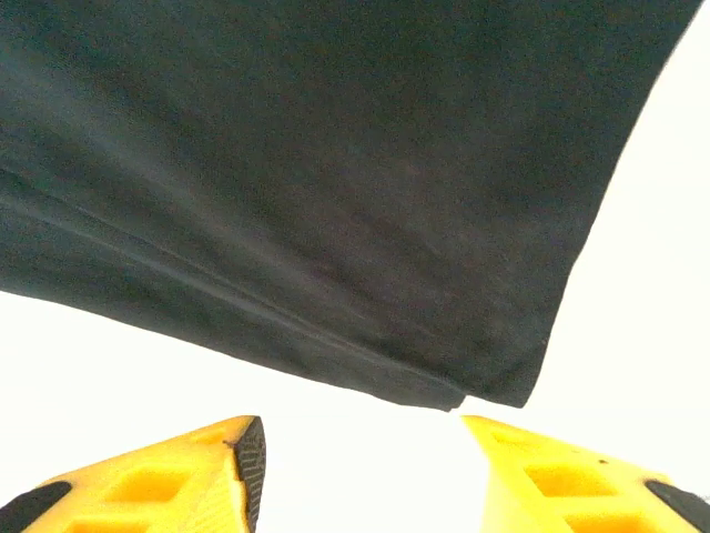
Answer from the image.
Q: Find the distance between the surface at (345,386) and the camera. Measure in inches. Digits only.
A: 7.0
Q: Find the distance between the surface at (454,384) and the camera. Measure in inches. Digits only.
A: 6.5
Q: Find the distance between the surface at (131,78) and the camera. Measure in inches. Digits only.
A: 5.4
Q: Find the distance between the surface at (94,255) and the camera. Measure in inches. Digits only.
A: 6.6
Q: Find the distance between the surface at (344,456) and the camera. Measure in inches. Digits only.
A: 7.8
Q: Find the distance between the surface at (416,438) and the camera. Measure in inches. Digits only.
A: 7.3
